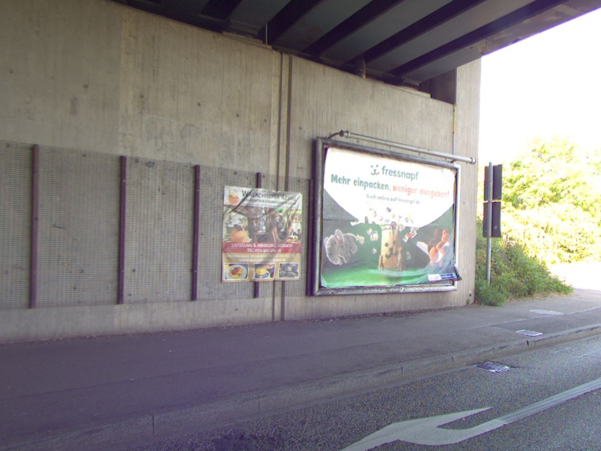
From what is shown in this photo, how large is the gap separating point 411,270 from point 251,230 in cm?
367

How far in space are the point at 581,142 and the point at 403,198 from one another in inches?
2205

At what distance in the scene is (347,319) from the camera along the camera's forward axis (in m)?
9.39

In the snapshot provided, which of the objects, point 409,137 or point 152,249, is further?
point 409,137

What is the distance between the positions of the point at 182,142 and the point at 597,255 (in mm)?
48545

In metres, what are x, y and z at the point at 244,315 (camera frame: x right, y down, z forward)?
(-0.90, 1.43, 8.79)

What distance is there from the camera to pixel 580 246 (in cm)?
4591

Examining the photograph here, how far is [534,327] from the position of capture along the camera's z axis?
28.9ft

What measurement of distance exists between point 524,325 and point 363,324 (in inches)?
116

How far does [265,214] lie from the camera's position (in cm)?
896

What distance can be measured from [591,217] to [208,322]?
48450 millimetres

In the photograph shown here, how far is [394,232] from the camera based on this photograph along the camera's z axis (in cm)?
1045

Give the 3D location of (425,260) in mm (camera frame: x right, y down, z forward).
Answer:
(2658, 710, 10906)

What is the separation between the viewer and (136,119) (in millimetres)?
7942

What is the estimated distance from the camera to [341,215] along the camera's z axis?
9.70 m

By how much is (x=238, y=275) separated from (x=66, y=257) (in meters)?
2.47

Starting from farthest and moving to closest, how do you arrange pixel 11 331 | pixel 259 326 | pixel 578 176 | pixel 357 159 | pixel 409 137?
pixel 578 176 > pixel 409 137 > pixel 357 159 > pixel 259 326 > pixel 11 331

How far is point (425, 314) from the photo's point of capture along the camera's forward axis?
32.9ft

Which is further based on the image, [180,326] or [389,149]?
[389,149]

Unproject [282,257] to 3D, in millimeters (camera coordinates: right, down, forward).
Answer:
(-282, 539, 9192)

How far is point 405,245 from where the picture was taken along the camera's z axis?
1062cm

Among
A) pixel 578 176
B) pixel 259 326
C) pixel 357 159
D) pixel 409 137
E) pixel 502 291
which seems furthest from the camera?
pixel 578 176

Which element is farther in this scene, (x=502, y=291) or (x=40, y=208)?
(x=502, y=291)
